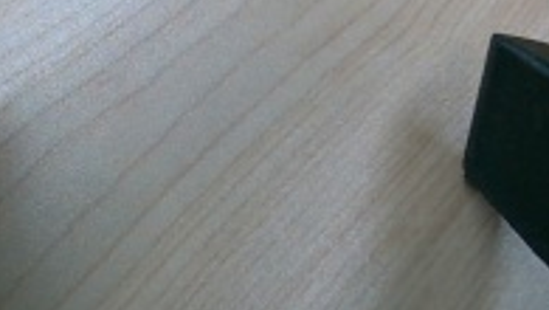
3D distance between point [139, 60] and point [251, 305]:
4.4 centimeters
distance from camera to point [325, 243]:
9.9 centimeters
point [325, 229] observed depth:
10.0 centimeters
